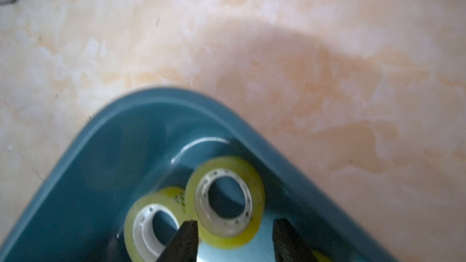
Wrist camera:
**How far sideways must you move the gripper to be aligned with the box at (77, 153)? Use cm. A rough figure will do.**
left by 7 cm

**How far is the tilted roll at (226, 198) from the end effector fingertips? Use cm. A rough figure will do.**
around 3 cm

